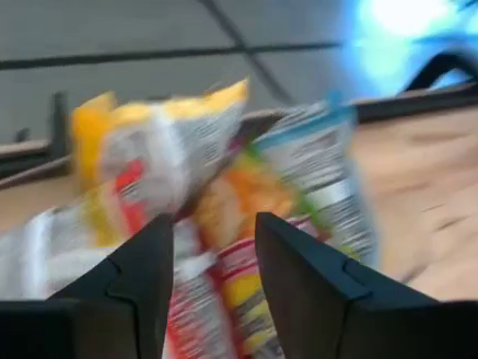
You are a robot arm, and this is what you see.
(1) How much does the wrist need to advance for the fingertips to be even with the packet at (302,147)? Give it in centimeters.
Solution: 11.6 centimeters.
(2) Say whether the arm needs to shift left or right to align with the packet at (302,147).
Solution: Right.
